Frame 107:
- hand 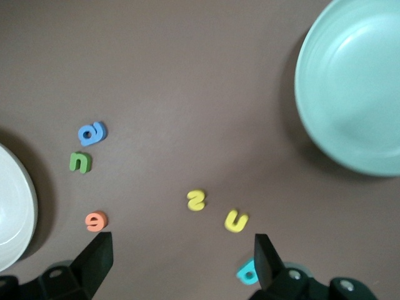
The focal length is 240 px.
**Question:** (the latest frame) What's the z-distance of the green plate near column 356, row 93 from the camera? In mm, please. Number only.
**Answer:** 264

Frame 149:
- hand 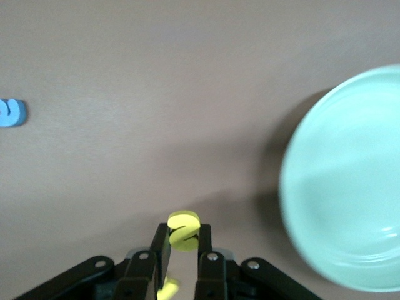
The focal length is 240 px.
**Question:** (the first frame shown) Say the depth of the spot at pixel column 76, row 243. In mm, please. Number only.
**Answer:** 328

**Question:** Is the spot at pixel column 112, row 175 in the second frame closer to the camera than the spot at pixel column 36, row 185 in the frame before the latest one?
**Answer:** yes

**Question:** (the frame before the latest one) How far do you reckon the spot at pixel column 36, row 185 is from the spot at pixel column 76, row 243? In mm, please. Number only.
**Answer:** 95

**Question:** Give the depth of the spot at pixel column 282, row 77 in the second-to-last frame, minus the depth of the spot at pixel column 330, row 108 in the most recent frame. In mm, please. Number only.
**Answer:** 61

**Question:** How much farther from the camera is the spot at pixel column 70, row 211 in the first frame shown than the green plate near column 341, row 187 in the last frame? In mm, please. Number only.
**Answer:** 94

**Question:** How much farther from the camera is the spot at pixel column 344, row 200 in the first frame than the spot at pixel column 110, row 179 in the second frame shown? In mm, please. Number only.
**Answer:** 66

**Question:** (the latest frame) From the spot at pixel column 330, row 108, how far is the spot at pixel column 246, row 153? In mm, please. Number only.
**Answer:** 83

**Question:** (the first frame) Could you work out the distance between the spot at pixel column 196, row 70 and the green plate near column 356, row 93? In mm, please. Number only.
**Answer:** 179

